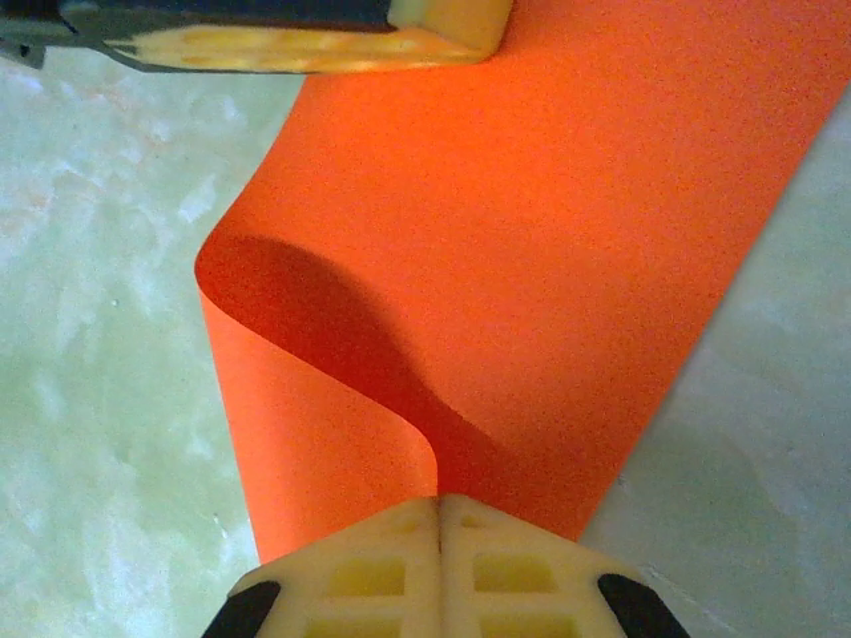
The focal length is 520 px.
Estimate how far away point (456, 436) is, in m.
0.102
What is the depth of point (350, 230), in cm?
11.1
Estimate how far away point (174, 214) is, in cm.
13.4
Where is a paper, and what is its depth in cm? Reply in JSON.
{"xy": [560, 241], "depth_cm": 9.5}
